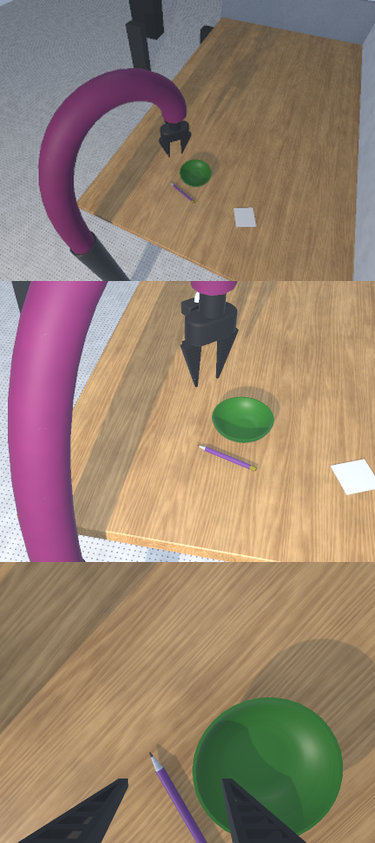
the bowl at x=270, y=761 depth (from camera): 264 mm
distance between the surface at x=309, y=686 and the bowl at x=270, y=761: 82 mm
the pen at x=183, y=809 depth value: 268 mm
distance camera to the surface at x=128, y=771: 276 mm
the surface at x=146, y=623 camera distance: 259 mm
depth of the surface at x=10, y=671: 271 mm
dist the pen at x=183, y=809 to the surface at x=300, y=757: 126 mm
real distance the surface at x=281, y=646 to the surface at x=58, y=762: 251 mm
